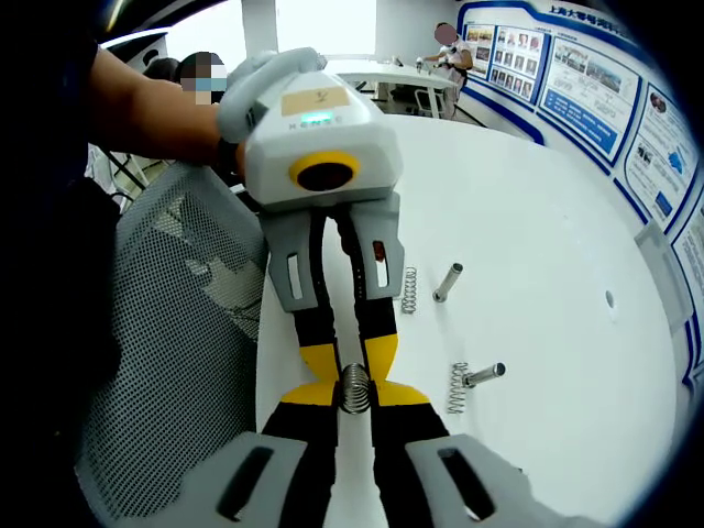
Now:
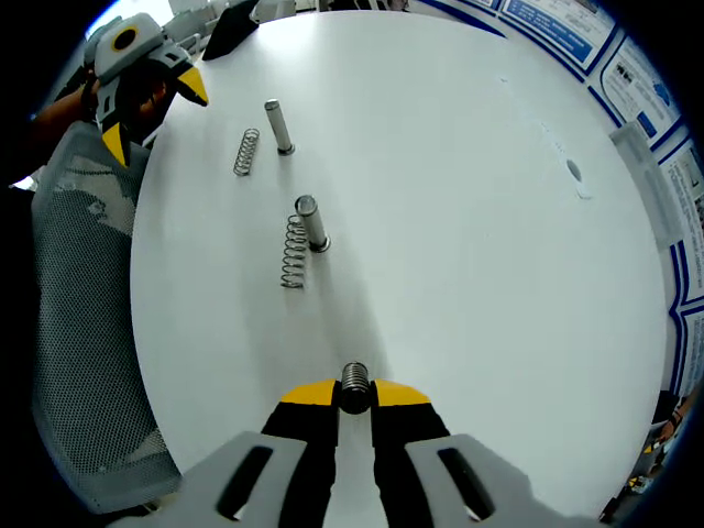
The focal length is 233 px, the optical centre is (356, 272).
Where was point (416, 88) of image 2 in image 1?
[516, 240]
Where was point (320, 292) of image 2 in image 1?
[469, 415]
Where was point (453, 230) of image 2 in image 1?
[541, 368]
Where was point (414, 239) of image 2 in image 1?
[522, 377]
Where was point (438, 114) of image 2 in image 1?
[532, 270]
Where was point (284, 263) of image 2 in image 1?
[446, 395]
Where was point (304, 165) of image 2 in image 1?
[455, 315]
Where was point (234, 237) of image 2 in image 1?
[405, 369]
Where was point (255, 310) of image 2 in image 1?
hidden
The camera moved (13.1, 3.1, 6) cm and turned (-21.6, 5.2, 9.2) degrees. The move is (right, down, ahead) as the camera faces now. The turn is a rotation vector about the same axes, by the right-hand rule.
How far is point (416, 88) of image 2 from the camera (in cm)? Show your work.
In image 1: (516, 240)
Lens distortion: too large to triangulate
Depth ≈ 21.7 cm
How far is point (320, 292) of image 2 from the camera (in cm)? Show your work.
In image 1: (469, 415)
Lens distortion: too large to triangulate
Depth ≈ 15.9 cm
